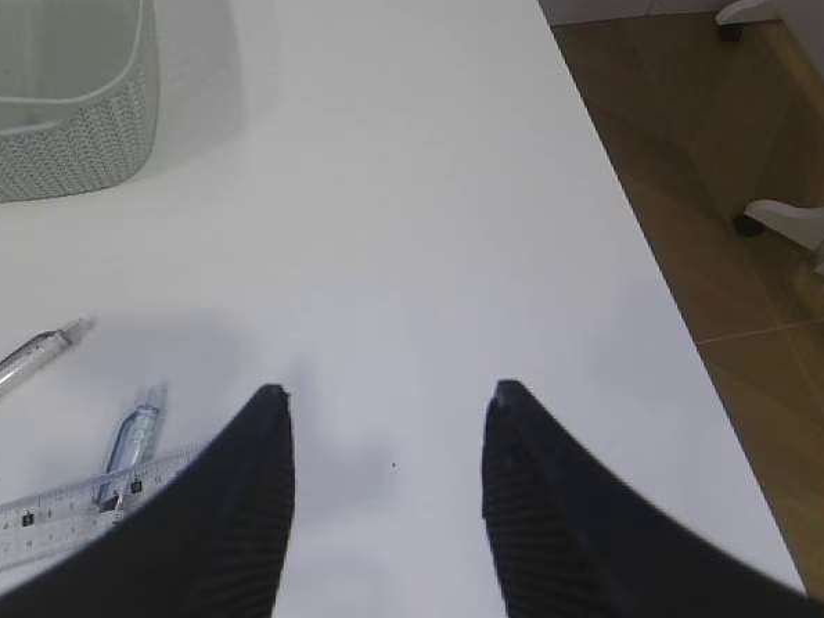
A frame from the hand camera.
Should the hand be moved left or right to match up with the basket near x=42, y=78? Left
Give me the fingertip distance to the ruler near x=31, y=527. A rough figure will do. 0.27 meters
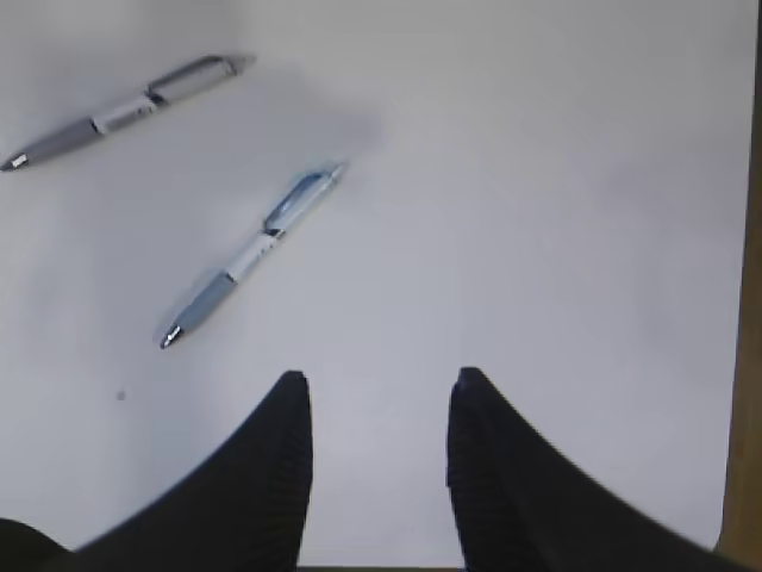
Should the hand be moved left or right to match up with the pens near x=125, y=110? Left
